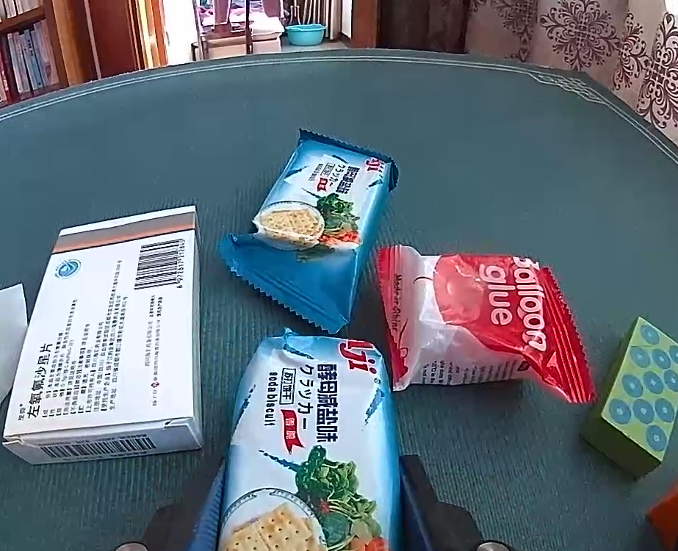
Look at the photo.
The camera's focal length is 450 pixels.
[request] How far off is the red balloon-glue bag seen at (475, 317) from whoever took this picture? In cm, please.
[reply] 13.6 cm
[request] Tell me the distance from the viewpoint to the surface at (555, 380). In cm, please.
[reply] 12.4 cm
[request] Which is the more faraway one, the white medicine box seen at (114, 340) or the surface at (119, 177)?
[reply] the surface at (119, 177)
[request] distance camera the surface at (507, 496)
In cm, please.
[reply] 11.8 cm
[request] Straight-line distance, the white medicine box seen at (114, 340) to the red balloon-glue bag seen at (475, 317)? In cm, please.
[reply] 11.3 cm
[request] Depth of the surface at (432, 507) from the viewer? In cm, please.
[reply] 8.9 cm
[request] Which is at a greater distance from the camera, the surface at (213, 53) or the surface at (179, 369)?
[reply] the surface at (213, 53)
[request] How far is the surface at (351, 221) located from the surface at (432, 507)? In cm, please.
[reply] 11.3 cm
